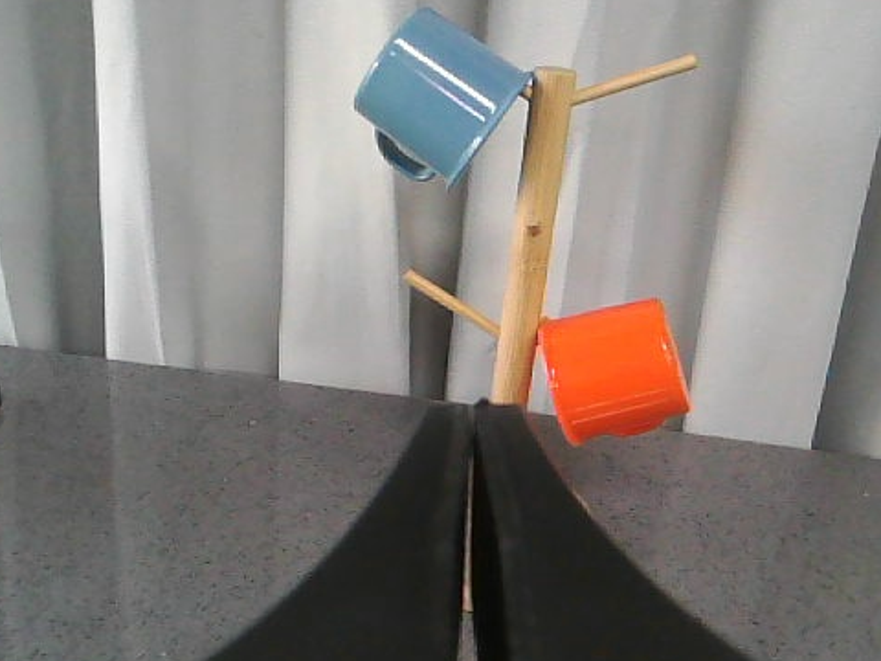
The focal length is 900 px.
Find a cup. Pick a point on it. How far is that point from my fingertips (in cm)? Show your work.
Where the fingertips would meet: at (491, 500), depth ~ 11.7 cm
Cup: at (434, 94), depth ~ 44.3 cm
Ahead = object depth - fingertip depth = 44.3 - 11.7 = 32.6 cm
Right of the fingertips ~ -2.0 cm
Down from the fingertips ~ -10.9 cm
Total distance = sqrt(ahead**2 + right**2 + down**2) = sqrt(32.6**2 + (-2.0)**2 + (-10.9)**2) = 34.4 cm
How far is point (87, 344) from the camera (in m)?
0.736
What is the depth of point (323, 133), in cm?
64.3
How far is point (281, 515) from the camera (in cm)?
56.1
